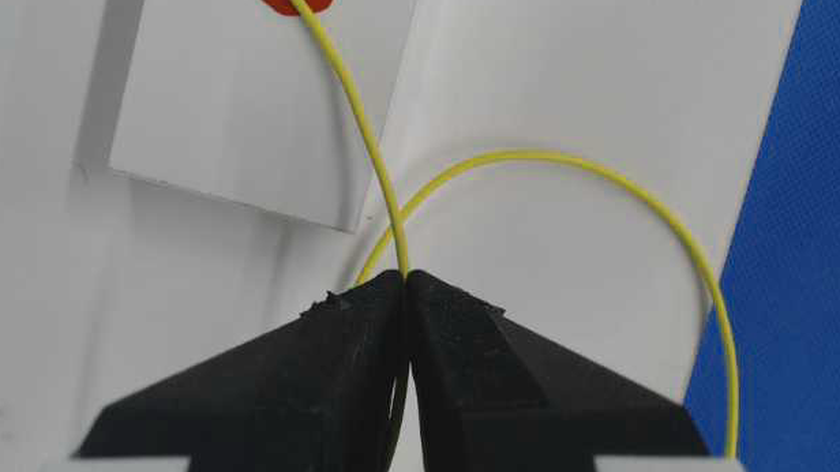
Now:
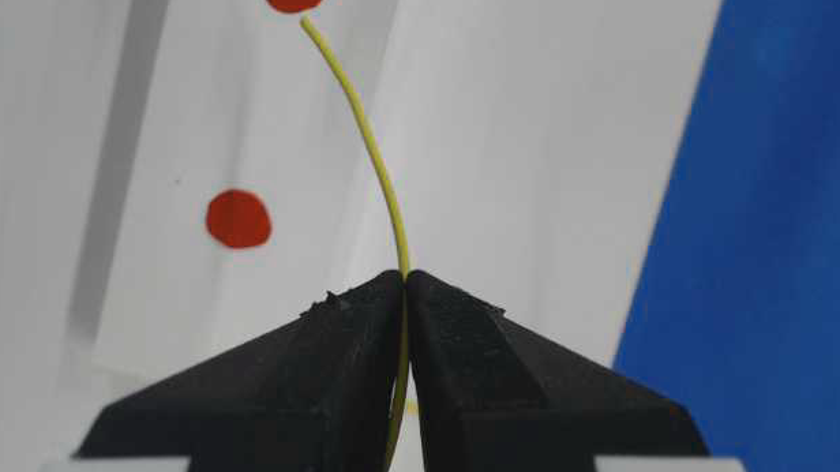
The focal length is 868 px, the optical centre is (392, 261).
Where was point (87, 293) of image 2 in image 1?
[104, 99]
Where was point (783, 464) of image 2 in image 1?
out of view
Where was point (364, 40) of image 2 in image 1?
out of view
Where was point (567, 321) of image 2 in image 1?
[687, 140]
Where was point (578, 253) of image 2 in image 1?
[699, 55]
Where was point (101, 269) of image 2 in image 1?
[121, 68]
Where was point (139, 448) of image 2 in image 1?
on the gripper
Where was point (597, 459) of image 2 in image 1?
on the gripper
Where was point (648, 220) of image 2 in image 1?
[782, 16]
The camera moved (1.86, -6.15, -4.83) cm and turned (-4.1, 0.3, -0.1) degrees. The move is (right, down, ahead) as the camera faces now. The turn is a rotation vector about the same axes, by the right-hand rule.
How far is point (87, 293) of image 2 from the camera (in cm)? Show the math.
Same point in image 1: (104, 99)
Lens distortion: small
Without the rotation = (104, 99) rotated by (4.1, -0.3, 0.1) degrees = (95, 33)
Shift in y = 33 − 293 = -260 px
Pixels from centre = 33 − 261 = -228 px
Depth = (focal length × move down − pixels from centre × move ahead) / shift = (868 × (-6.15) − (-228) × (-4.83)) / (-260) = (-5338.2 − 1101.24) / (-260) = -6439.44 / (-260) = 24.8 cm
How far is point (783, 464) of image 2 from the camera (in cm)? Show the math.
Same point in image 1: out of view, so can't triangulate
Estimated depth ≈ 27.4 cm
